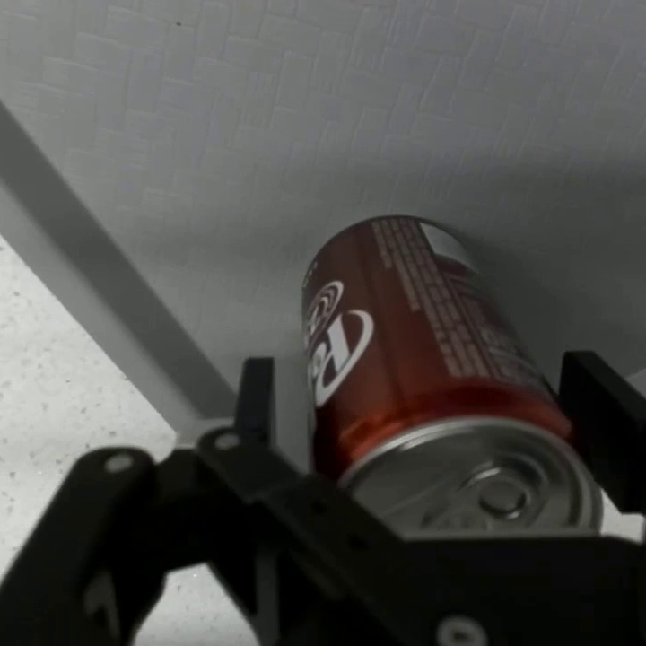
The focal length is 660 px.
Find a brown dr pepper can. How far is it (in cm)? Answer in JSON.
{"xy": [441, 429], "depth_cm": 12.9}
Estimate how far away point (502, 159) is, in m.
0.197
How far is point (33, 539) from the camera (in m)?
0.096
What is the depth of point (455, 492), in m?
0.136
